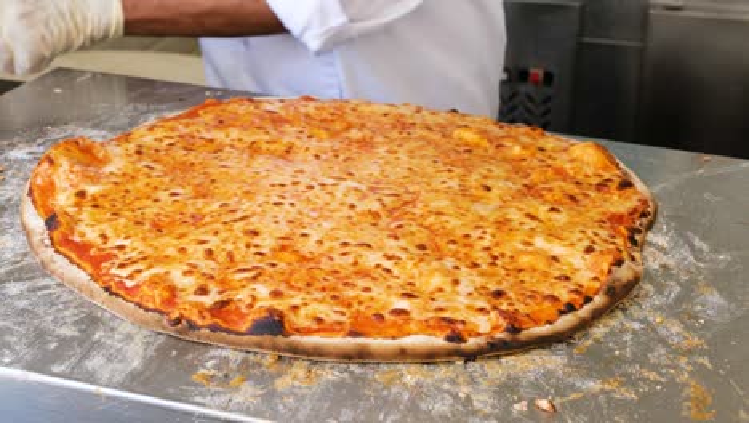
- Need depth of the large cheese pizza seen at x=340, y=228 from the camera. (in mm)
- Maybe 1111 millimeters.
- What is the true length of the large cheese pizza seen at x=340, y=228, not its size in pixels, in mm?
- That's around 450 millimeters.
